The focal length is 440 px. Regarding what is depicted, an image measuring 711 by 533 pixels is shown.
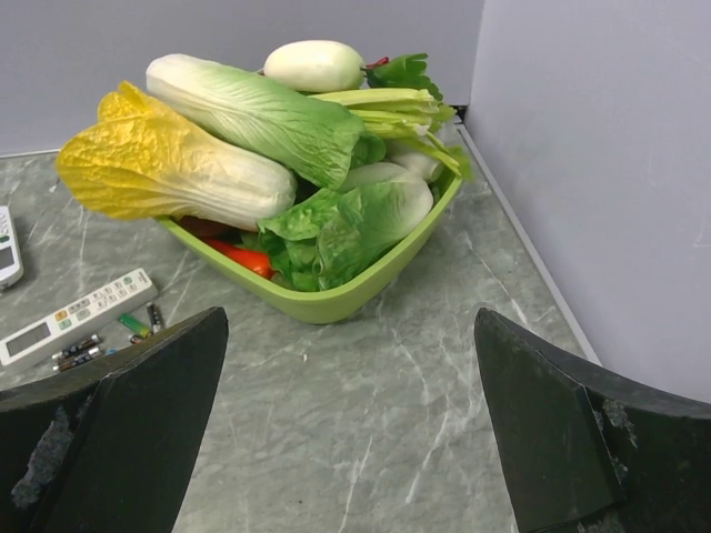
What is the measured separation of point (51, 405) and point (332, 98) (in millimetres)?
450

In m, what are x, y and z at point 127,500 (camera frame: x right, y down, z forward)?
(-0.049, 0.049, 0.089)

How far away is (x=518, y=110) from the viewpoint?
0.56m

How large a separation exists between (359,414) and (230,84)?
346mm

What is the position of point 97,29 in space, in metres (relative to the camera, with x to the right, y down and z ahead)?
(-0.359, -0.317, 0.583)

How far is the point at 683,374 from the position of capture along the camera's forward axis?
13.49 inches

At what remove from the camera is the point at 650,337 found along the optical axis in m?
0.37

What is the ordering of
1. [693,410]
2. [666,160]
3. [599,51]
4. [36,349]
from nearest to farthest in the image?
[693,410]
[666,160]
[599,51]
[36,349]

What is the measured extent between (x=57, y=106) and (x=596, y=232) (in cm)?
75.8

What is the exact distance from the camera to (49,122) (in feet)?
2.20

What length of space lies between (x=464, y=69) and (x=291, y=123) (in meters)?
0.42

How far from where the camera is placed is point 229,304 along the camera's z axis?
468mm

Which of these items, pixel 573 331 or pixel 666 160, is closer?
pixel 666 160

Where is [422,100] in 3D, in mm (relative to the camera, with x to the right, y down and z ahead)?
(56, -154, 409)

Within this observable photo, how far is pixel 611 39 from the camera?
0.37m

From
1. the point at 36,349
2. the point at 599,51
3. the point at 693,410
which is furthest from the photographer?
the point at 36,349

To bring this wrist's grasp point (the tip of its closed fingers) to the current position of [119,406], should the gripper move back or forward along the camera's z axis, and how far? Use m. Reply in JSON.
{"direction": "back", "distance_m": 0.063}

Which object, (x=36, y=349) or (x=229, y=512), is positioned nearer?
(x=229, y=512)

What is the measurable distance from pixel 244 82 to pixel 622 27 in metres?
0.34

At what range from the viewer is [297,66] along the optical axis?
0.49 metres

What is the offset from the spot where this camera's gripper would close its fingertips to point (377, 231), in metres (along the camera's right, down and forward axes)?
(0.017, -0.047, 0.238)

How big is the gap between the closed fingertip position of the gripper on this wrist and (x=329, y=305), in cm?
24.2

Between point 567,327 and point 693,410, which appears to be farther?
point 567,327

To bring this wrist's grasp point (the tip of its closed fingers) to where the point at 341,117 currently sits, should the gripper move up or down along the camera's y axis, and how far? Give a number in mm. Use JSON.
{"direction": "up", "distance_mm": 152}

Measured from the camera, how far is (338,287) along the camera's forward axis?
37.7 centimetres

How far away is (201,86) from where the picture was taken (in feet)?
1.48

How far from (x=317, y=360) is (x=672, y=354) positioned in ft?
1.00
